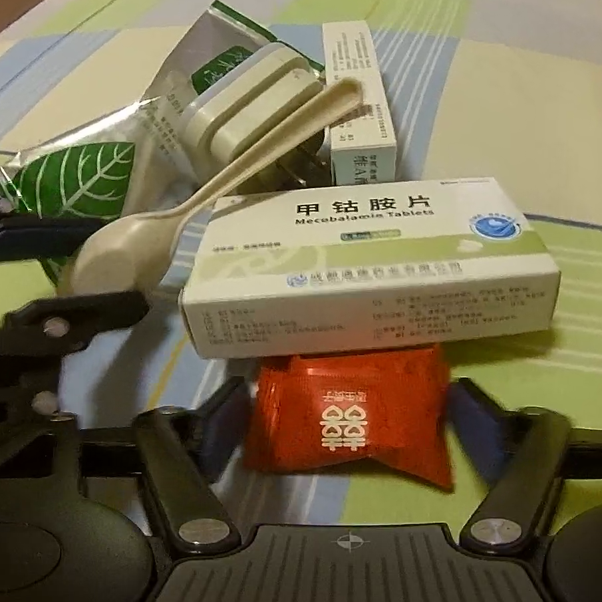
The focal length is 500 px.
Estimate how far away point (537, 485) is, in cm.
6.8
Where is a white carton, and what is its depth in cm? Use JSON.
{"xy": [382, 266], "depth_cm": 15.3}
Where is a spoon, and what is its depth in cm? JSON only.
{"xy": [130, 254], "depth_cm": 17.0}
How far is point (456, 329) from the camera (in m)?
0.156
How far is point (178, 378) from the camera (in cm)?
17.3
